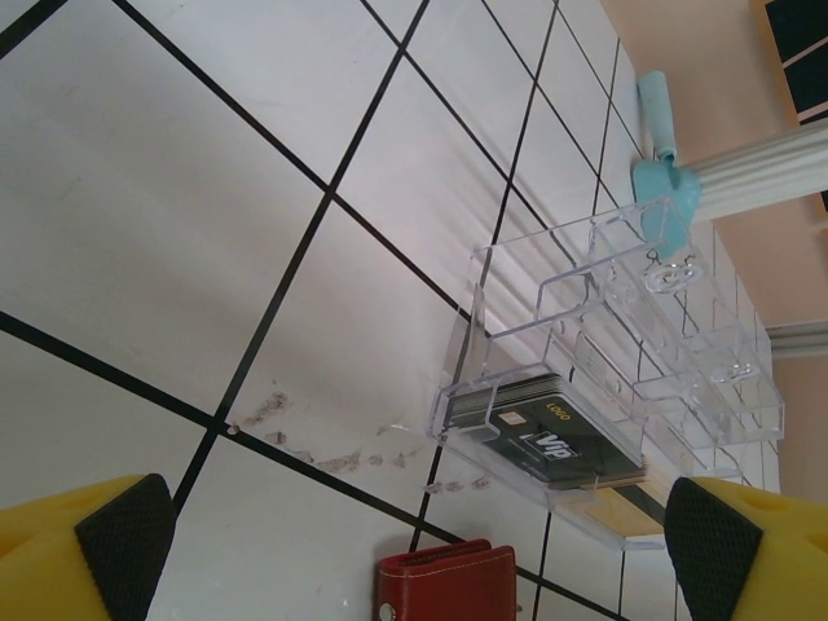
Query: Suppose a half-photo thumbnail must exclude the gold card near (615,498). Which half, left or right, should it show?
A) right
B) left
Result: B) left
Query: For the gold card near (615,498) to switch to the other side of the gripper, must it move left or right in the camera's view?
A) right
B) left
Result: B) left
